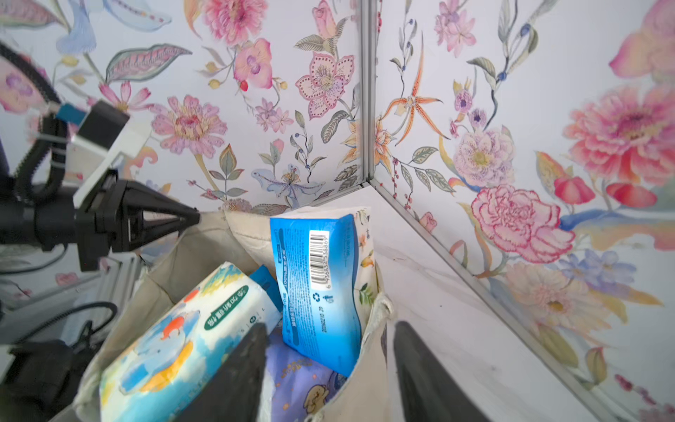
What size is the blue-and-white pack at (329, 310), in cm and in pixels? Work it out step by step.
Real size: about 14.2 cm
Opposite edges: (318, 208), (336, 371)
Apparent size = sqrt((336 - 318)^2 + (371 - 208)^2) = 164 px
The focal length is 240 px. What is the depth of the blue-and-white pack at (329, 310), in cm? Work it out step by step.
Distance from the camera = focal length * real size / apparent size = 240 * 14.2 / 164 = 20.8 cm
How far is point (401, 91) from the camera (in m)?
0.565
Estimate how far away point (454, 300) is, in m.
0.481
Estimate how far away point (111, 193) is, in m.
0.247
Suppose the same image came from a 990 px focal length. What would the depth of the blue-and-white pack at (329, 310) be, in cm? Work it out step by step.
Distance from the camera = focal length * real size / apparent size = 990 * 14.2 / 164 = 85.7 cm
